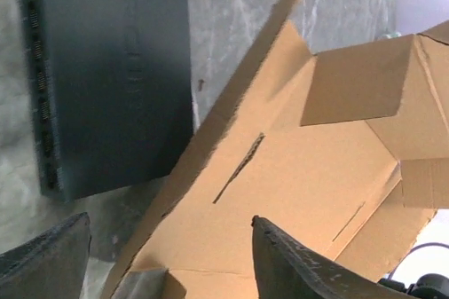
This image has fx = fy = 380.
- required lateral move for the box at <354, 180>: Right
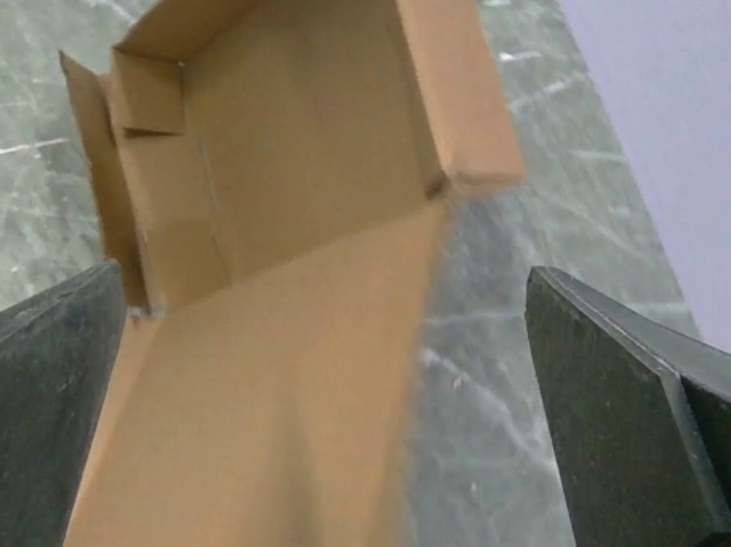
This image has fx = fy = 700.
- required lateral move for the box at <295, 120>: Left
